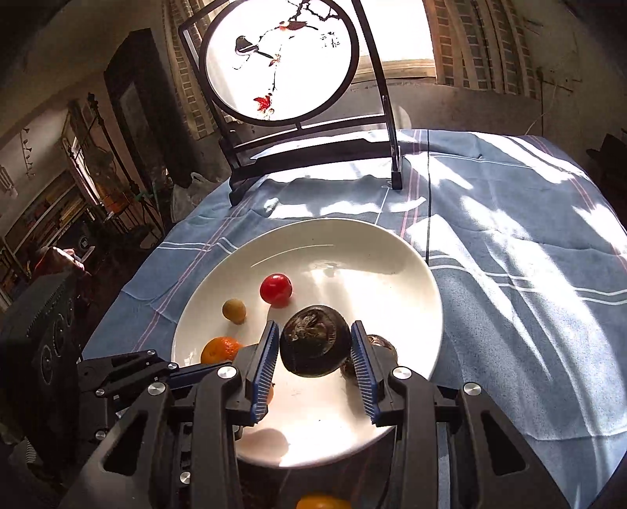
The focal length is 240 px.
Range to the point at (382,449)?
Answer: 5.1 inches.
What is the distance between the camera and the point at (207,174)?
Answer: 52.8 inches.
In this picture, how far from the camera is the point at (303,222)?
Answer: 11.5 inches.
Assess if the point at (229,204) is at a larger distance from the camera than the point at (202,368). Return a boolean.
Answer: True
For this image, determine the depth of the point at (392,269).
Answer: 8.9 inches.
